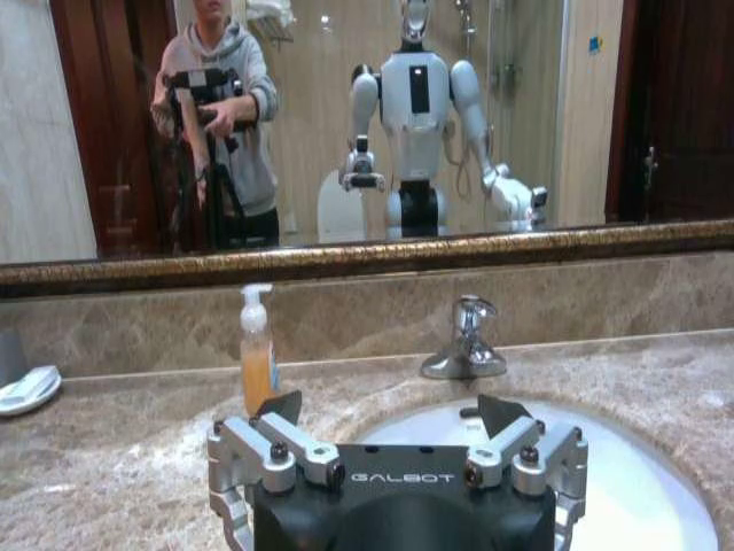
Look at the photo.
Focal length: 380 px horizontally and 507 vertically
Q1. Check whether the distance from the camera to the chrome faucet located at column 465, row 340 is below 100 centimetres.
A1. yes

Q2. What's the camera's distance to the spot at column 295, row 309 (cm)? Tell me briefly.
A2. Estimated at 71.2 centimetres.

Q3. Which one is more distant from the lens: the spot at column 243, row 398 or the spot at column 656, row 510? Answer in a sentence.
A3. The farther one is the spot at column 243, row 398.

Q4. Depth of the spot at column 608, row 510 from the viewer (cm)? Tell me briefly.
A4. Estimated at 41.6 centimetres.

